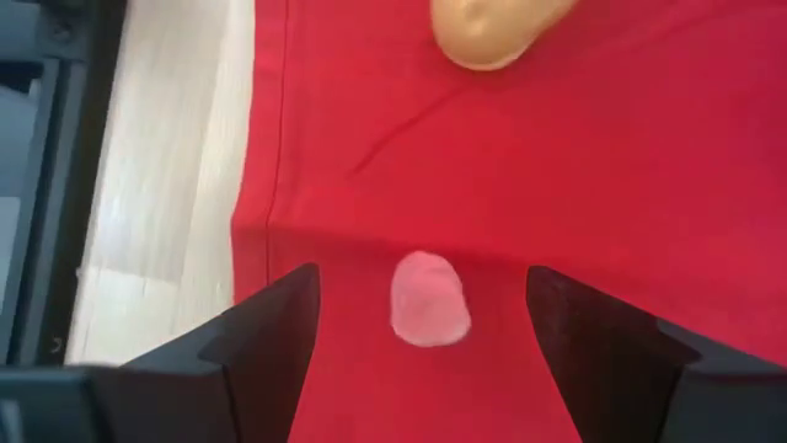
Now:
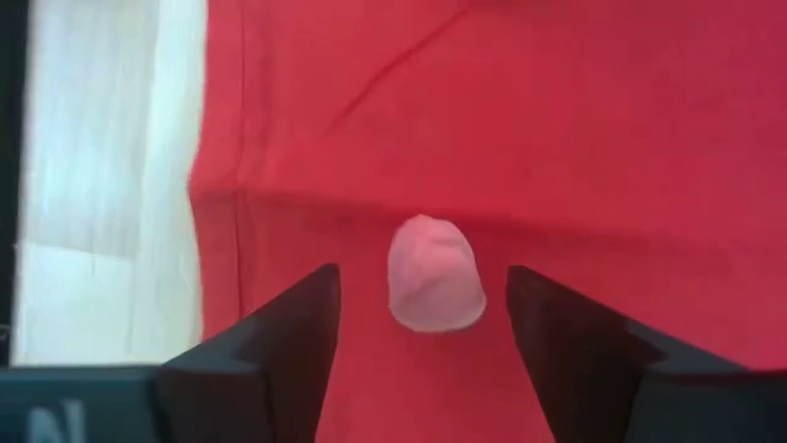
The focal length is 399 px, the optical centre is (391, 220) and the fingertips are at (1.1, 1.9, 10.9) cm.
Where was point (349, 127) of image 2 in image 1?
[363, 177]
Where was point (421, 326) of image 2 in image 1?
[417, 341]
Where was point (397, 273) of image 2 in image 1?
[398, 297]
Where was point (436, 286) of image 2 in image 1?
[430, 307]
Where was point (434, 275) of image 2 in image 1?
[428, 297]
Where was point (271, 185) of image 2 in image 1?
[297, 222]
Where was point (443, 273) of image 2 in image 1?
[436, 296]
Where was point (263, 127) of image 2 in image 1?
[293, 176]
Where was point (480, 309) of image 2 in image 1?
[466, 329]
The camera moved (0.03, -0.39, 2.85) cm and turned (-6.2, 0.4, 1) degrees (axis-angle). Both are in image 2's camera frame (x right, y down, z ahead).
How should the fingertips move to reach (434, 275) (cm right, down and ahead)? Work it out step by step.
In image 1: (428, 297)
Lens distortion: small
Without the rotation = (428, 297) rotated by (6.2, -0.4, -1) degrees = (426, 252)
Disparity in y = 252 - 275 = -23 px
Pixels from centre = 252 - 220 = 32 px
Depth = (focal length × move down - pixels from centre × move ahead) / disparity = (399 × (-0.39) - 32 × 2.85) / (-23) = (-155.61 - 91.2) / (-23) = -246.81 / (-23) = 10.7 cm
Right of the camera = (x - centre x) × depth / focal length = (434 - 391) × 10.7 / 399 = 1.2 cm
Down from the camera = (y - centre y) × depth / focal length = (275 - 220) × 10.7 / 399 = 1.5 cm
From the fingertips = (right, down, depth) - fingertips = (1.2, 1.5, 10.7) - (1.1, 1.9, 10.9) = (0.1, -0.4, -0.2) cm
Between the fingers? yes
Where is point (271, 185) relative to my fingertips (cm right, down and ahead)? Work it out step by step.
In image 1: (297, 222)
Lens distortion: small
Without the rotation = (297, 222) rotated by (6.2, -0.4, -1) degrees = (293, 180)
Disparity in x = 293 - 271 = 22 px
Pixels from centre = 293 - 391 = -98 px
Depth = (focal length × move right - pixels from centre × move ahead) / disparity = (399 × 0.03 - (-98) × 2.85) / 22 = (11.97 - (-279.3)) / 22 = 291.27 / 22 = 13.2 cm
Right of the camera = (x - centre x) × depth / focal length = (271 - 391) × 13.2 / 399 = -4.0 cm
Down from the camera = (y - centre y) × depth / focal length = (185 - 220) × 13.2 / 399 = -1.2 cm
From the fingertips = (right, down, depth) - fingertips = (-4.0, -1.2, 13.2) - (1.1, 1.9, 10.9) = (-5.1, -3.1, 2.3) cm
Between the fingers? no
